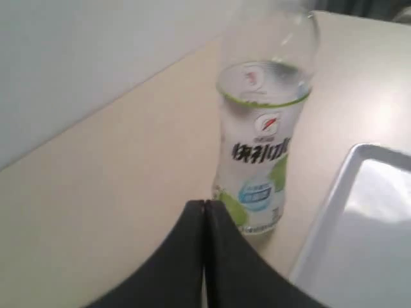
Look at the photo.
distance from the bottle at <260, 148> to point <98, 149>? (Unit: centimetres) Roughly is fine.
~23 centimetres

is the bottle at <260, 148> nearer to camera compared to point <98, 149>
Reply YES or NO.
YES

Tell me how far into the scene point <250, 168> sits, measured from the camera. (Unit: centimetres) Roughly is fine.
Around 25 centimetres.

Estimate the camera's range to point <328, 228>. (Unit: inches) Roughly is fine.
It's 12 inches away.

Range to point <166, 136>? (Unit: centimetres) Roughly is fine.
40 centimetres or so.

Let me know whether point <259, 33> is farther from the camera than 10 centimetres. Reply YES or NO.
YES

